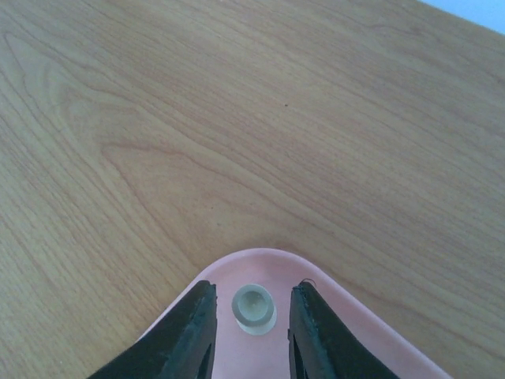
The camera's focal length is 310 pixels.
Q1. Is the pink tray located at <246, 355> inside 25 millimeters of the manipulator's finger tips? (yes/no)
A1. no

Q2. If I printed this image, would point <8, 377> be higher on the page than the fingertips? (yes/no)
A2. no

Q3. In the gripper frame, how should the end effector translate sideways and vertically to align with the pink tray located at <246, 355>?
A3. left by 4 millimeters, down by 38 millimeters

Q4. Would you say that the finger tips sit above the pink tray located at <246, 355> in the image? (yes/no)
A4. yes

